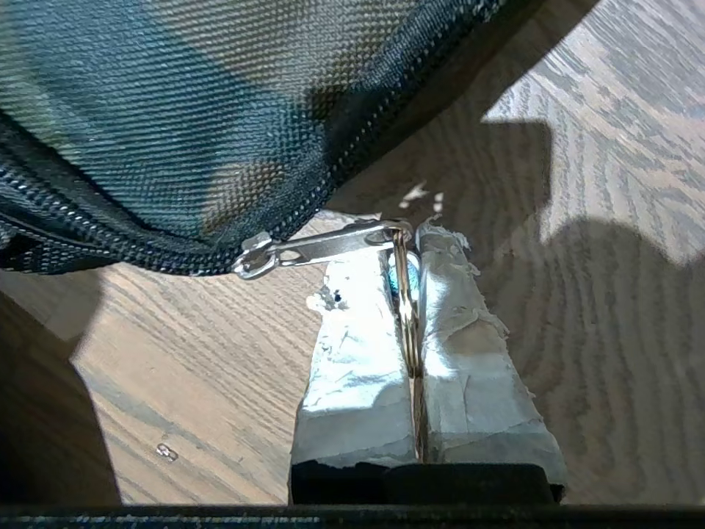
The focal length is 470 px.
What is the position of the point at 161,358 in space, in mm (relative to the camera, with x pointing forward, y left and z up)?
(317, 128, -63)

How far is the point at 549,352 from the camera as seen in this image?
0.907 feet

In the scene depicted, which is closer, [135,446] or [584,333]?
[584,333]

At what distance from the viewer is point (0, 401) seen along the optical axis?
13.54 inches

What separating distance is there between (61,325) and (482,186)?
287 millimetres

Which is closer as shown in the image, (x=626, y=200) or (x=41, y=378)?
(x=626, y=200)

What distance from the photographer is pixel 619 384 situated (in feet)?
0.904

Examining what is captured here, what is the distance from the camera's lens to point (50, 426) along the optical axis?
0.347m

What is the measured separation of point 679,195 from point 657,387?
0.112 metres

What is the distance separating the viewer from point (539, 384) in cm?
28.2

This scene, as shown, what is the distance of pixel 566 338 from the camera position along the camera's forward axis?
10.73 inches

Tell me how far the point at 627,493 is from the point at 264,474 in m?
0.240

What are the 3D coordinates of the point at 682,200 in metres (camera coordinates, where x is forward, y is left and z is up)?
(0.245, -0.174, 0.033)

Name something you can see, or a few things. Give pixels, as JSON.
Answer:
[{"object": "zipper teeth", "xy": [106, 236]}, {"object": "metal ring", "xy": [407, 308]}]

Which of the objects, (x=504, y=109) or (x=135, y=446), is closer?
(x=504, y=109)

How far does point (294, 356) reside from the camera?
30.1 centimetres

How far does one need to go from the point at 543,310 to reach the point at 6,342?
1.169ft

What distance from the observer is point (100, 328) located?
317 mm
